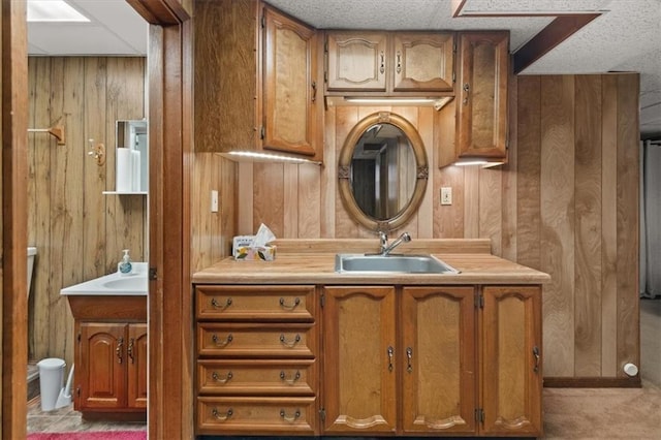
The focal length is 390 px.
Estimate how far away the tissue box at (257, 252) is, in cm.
229.5
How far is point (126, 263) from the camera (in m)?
2.451
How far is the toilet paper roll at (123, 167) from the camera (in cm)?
246.9
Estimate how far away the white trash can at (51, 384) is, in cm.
227.1
